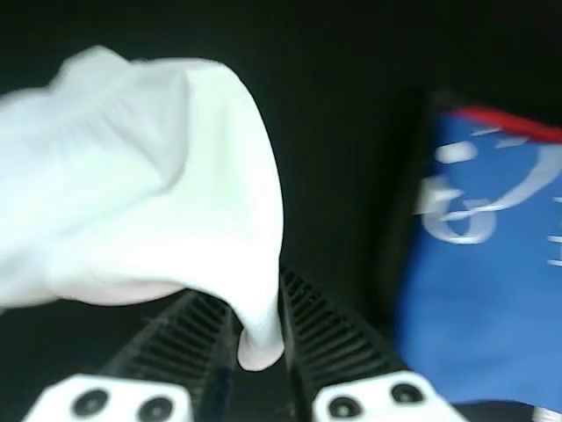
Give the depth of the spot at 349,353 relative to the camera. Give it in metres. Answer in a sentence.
Its depth is about 0.091 metres.
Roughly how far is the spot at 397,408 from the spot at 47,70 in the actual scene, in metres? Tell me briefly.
Somewhere around 0.257 metres.
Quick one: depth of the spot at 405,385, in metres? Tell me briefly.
About 0.080 metres from the camera.
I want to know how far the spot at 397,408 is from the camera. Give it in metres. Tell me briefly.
About 0.075 metres.
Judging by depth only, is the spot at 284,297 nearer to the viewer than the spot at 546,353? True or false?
True
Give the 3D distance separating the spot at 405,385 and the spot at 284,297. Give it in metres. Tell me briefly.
0.044 metres or so.
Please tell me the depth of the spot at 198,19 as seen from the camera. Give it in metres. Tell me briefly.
About 0.237 metres.
